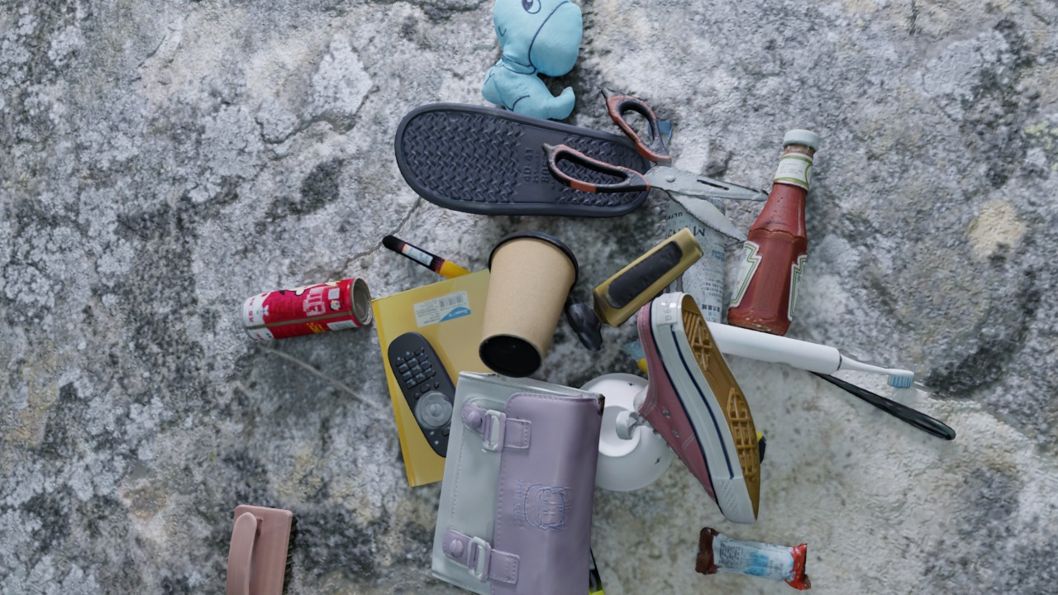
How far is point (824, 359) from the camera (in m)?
0.696
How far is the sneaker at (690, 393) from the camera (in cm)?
68.0
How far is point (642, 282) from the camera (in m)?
0.704
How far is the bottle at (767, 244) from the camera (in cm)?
74.3
